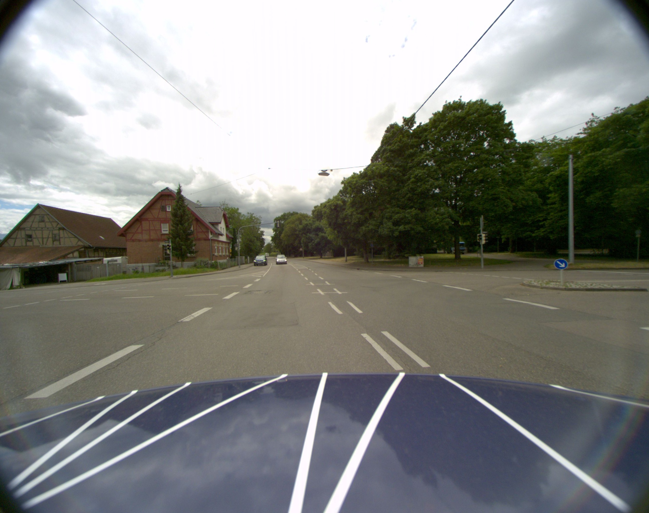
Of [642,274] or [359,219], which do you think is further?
[359,219]

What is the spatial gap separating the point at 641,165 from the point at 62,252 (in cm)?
7148

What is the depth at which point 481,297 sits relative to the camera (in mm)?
8420

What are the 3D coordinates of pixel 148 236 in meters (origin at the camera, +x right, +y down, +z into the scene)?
(-22.43, -2.88, 28.84)

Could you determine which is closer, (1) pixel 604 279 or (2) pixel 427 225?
(1) pixel 604 279

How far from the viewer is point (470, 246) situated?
52.1m

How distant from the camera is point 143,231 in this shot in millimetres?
28759

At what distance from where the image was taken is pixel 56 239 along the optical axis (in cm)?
3343

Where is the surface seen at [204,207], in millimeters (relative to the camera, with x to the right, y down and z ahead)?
(-18250, -7767, 34422)

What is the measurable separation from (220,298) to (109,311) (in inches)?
139

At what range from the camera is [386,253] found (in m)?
37.2

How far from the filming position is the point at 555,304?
7114mm

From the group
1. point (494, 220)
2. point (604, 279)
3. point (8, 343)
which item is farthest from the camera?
point (494, 220)

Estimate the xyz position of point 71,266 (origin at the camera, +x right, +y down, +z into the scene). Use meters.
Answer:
(-31.59, 0.89, 28.33)

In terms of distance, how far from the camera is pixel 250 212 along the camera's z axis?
51485 millimetres

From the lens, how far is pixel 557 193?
24250 mm

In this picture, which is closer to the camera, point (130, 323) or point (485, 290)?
point (130, 323)

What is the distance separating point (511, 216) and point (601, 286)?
2268 cm

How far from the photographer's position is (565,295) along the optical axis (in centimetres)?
822

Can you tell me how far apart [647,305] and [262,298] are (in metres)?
12.1

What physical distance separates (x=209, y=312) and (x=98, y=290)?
13846 mm

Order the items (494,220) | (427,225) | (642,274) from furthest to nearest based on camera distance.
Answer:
(494,220), (427,225), (642,274)

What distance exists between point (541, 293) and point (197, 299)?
13.6 m
